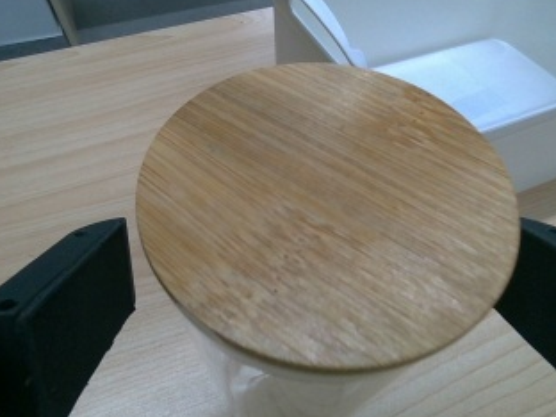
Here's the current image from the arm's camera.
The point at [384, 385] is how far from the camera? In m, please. 0.195 m
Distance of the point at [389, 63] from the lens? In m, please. 0.343 m
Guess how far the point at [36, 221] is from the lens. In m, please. 0.243 m
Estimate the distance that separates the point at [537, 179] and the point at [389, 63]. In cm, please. 15.8 cm
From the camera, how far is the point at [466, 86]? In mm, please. 331 mm
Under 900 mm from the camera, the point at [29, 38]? no
